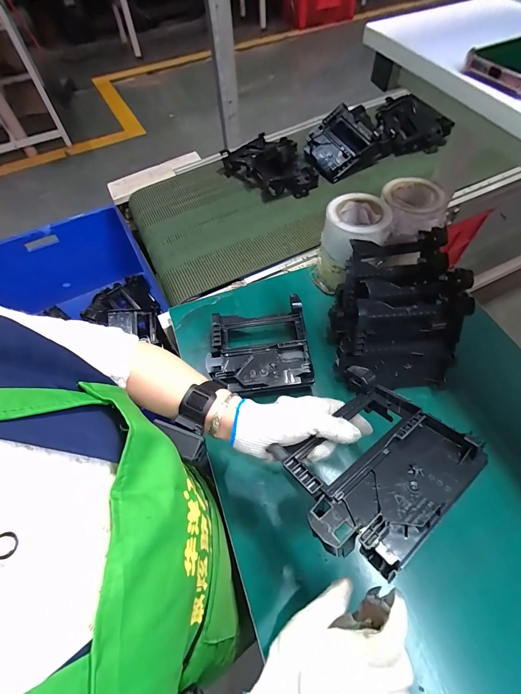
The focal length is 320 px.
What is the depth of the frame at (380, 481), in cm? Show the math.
Endpoints: (436, 419), (326, 551)
Physical size: about 18.6 cm
Size in the image = sqrt((436 - 326)^2 + (551 - 419)^2) = 172 px
Depth = focal length * physical size / size in the image = 320 * 18.6 / 172 = 34.6 cm
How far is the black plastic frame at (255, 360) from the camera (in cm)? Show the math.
Endpoints: (205, 360), (311, 360)
Physical size: about 19.3 cm
Size in the image = 311 - 205 = 106 px
Depth = focal length * physical size / size in the image = 320 * 19.3 / 106 = 58.3 cm
